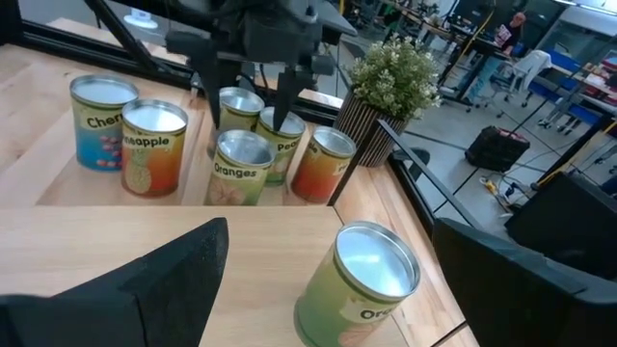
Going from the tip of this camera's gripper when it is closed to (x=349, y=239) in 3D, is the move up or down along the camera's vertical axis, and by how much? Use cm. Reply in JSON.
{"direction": "down", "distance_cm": 3.0}

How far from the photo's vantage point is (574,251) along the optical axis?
5.961ft

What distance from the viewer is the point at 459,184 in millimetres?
2638

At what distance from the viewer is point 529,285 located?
0.067 meters

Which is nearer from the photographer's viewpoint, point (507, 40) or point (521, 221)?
point (521, 221)

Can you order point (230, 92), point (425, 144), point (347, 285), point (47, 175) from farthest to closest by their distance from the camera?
point (425, 144) → point (230, 92) → point (47, 175) → point (347, 285)

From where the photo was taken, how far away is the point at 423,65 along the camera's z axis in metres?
0.528

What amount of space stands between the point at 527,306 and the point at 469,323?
2.4 cm

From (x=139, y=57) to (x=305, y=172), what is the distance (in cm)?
38.4

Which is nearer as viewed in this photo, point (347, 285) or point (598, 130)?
point (347, 285)

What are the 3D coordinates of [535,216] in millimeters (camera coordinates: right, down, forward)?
(1539, 272, 2074)

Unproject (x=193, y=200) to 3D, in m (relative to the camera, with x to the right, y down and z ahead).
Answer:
(-0.146, 0.031, 0.402)

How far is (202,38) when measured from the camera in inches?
11.91

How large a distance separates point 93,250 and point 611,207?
93.51 inches

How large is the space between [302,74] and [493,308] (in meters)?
0.316

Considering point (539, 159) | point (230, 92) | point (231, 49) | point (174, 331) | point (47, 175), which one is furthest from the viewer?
point (539, 159)

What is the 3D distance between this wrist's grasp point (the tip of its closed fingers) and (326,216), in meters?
0.299

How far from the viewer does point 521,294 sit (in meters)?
0.070

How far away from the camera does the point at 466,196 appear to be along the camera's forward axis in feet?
8.280

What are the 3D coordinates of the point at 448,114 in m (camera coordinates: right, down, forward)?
(1.834, -0.793, 3.998)

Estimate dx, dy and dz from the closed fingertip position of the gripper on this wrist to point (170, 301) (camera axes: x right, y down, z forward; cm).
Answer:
(-4.0, 0.9, -4.1)

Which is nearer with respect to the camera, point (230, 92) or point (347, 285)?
point (347, 285)

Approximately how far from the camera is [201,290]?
83mm

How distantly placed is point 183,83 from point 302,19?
1.323 ft

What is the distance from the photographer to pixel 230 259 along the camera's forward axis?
1.000 feet

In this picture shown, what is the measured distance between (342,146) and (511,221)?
2.332 m

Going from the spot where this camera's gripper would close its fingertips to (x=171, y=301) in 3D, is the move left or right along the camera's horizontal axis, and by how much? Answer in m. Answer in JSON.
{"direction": "left", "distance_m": 0.040}
